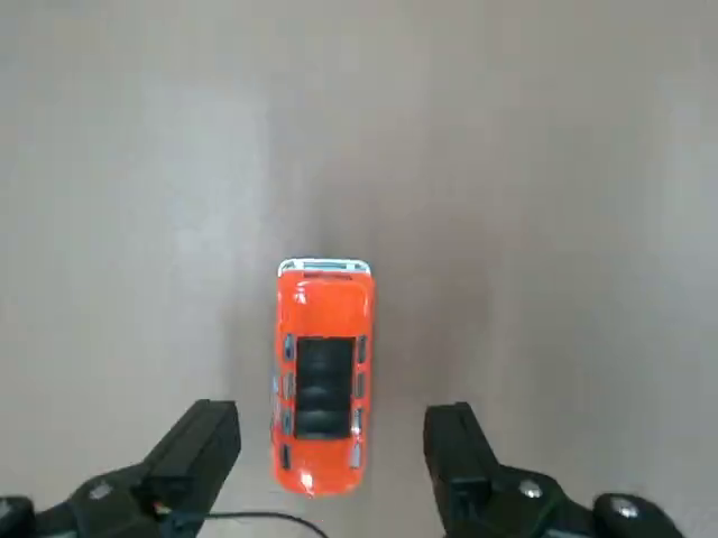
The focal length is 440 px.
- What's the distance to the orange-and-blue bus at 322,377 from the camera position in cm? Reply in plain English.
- The range from the camera to the orange-and-blue bus at 322,377 is 19.9 cm.
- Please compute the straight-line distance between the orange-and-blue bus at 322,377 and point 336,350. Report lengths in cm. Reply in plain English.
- The Euclidean distance from the orange-and-blue bus at 322,377 to point 336,350 measures 1.4 cm.
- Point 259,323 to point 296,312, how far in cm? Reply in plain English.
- The actual distance between point 259,323 and point 296,312 is close to 5.8 cm.
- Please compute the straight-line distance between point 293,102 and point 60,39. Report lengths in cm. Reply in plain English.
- The real-world distance between point 293,102 and point 60,39 is approximately 12.2 cm.
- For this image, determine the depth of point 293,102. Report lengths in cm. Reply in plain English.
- Along the camera's viewing axis, point 293,102 is 24.0 cm out.
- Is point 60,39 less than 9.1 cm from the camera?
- no
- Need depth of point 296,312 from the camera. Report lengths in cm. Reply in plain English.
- The scene depth at point 296,312 is 19.9 cm.
